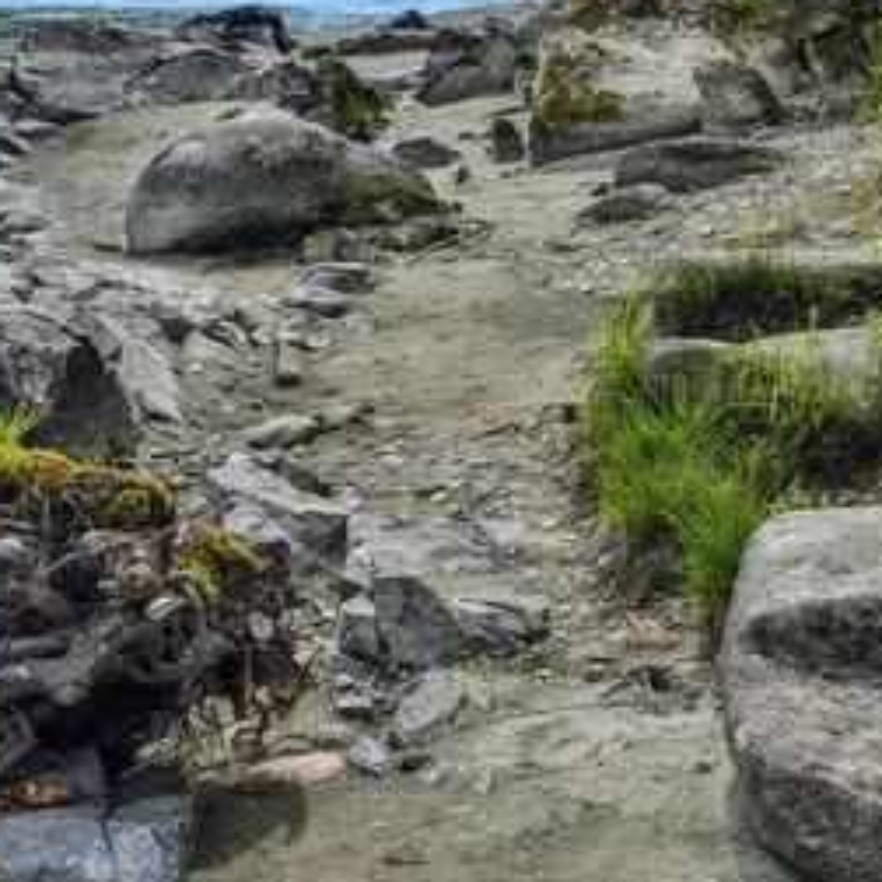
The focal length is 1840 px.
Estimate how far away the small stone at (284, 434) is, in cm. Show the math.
Edge pixels: (244, 440), (323, 425)
Physical span ≈ 37.7 cm
Span in pixels = √((323 - 244)² + (440 - 425)²) = 80 px
Distance = focal length · physical span / span in pixels = 1840 · 37.7 / 80 = 867.1 cm
